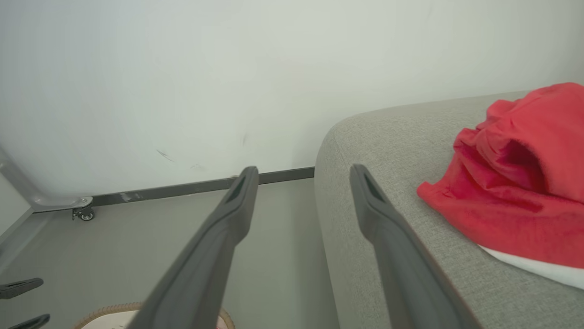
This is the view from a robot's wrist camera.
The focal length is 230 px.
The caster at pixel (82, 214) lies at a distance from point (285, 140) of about 0.704 meters.
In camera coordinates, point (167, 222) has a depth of 0.713 meters.
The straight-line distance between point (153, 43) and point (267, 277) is 0.601 meters.
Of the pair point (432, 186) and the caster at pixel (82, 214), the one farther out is the caster at pixel (82, 214).
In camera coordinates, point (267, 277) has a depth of 0.546 meters.
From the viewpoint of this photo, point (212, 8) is 0.496 meters away.
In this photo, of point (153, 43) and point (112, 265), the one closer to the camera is point (153, 43).
